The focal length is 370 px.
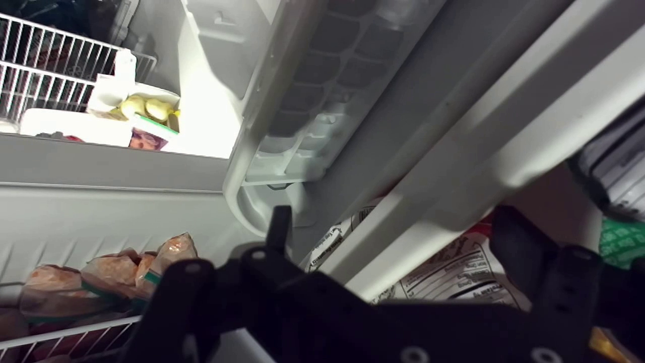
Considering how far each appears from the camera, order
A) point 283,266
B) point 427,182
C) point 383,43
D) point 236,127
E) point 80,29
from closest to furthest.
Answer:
point 283,266, point 427,182, point 383,43, point 236,127, point 80,29

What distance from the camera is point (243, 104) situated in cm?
59.1

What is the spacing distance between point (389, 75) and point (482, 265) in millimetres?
247

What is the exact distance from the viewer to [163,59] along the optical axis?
99.1 cm

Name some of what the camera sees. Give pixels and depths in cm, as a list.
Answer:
- printed bag (453,275): 18.8 cm
- green packet (620,241): 14.2 cm

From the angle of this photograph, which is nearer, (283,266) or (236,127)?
(283,266)

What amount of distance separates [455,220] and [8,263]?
57.1cm

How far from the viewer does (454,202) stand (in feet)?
0.52

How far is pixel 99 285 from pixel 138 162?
213 mm

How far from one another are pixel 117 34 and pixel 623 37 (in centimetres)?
137.4

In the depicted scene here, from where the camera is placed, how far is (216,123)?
782 millimetres

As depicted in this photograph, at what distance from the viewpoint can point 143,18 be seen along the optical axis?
3.625 ft

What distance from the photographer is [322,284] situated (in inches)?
3.68

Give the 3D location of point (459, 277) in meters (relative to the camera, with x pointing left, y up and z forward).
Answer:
(-0.068, -0.048, 0.186)

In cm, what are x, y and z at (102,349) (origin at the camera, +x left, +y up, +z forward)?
(35.3, -26.5, 58.5)

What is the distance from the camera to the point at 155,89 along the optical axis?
2.797 ft

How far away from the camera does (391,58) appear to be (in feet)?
1.17

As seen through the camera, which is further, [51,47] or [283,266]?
[51,47]
